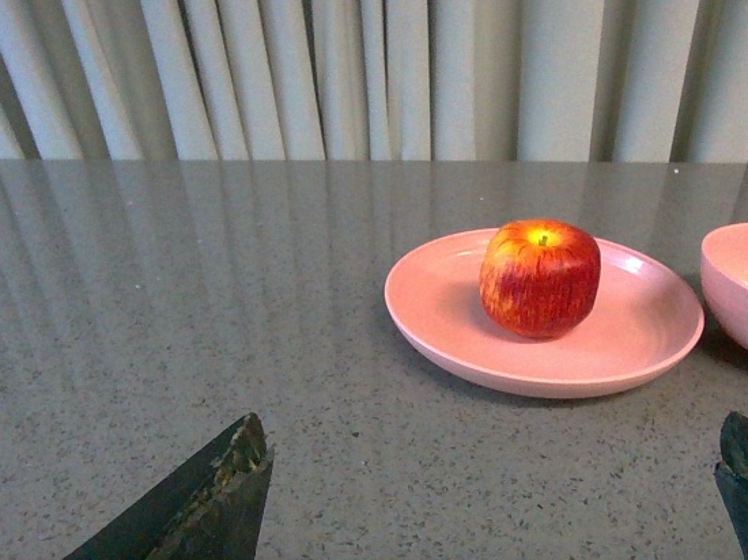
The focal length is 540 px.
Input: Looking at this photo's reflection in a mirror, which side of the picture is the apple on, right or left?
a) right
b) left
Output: b
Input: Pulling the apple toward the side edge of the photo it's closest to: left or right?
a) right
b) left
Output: a
